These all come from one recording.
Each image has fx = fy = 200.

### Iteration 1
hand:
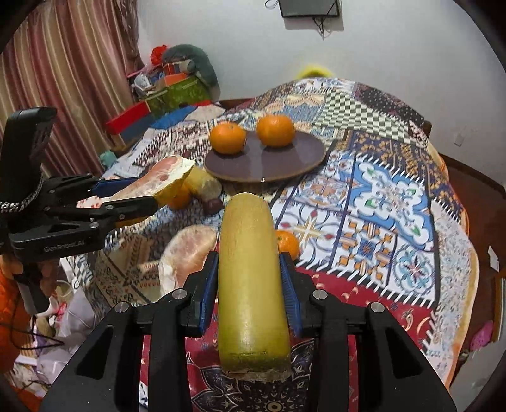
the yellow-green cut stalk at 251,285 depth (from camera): 3.5 in
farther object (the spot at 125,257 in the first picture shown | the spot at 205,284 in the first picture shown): the spot at 125,257 in the first picture shown

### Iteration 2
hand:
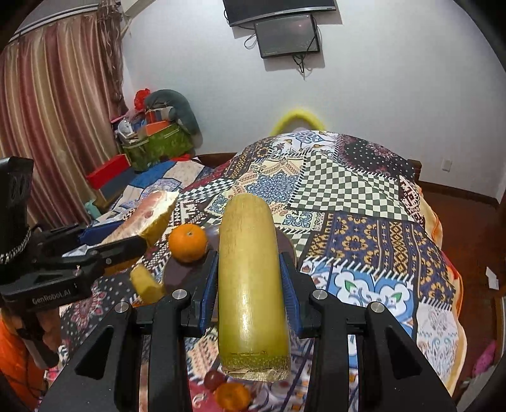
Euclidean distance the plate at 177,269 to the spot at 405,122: 58.7 in
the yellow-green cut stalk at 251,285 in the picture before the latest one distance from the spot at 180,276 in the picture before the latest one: 3.9 in
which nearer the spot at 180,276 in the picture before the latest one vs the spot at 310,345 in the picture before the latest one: the spot at 310,345 in the picture before the latest one
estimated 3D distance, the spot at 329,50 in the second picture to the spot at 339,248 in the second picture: 49.8 in
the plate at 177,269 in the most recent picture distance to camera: 10.9 in
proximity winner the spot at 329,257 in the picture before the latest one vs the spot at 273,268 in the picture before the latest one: the spot at 273,268 in the picture before the latest one
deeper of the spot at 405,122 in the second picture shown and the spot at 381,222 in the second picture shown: the spot at 405,122 in the second picture shown
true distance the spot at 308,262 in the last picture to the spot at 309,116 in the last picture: 49.2 in
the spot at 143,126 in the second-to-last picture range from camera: 39.9 in
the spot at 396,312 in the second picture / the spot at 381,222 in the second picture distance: 6.5 in
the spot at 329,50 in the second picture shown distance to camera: 33.2 in
